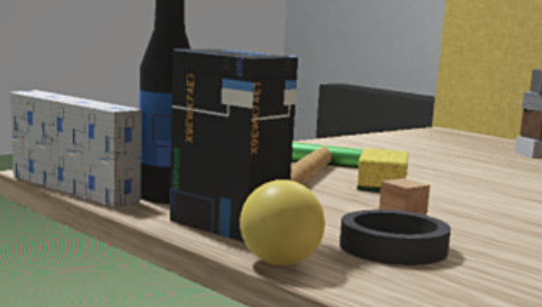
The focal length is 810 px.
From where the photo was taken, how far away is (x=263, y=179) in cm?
73.0

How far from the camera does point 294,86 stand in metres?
0.746

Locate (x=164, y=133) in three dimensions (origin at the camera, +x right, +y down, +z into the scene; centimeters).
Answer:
(-10.9, -2.0, 84.0)

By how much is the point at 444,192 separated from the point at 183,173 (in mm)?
367

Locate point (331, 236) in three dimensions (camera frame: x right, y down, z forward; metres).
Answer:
(0.057, 0.078, 0.763)

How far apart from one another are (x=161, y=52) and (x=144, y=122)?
2.90 inches

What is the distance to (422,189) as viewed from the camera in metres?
0.838

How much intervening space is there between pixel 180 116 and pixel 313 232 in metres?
0.193

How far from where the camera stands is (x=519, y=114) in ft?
4.707

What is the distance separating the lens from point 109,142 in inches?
32.33

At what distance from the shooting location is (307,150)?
43.74 inches

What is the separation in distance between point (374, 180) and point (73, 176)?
1.132 ft

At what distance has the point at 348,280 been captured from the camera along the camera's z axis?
638 millimetres

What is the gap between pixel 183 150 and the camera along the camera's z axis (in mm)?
763

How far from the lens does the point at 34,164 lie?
90.9 centimetres

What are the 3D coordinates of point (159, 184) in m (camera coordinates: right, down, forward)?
(-0.117, 0.033, 0.850)
